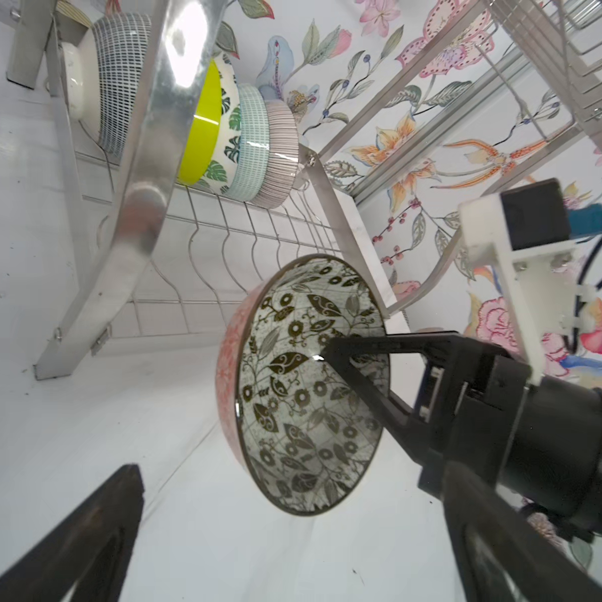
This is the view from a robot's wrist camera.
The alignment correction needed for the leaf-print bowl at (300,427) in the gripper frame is 0.6 cm to the right and 7.4 cm down.
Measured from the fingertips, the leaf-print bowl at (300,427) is 11.6 cm away.
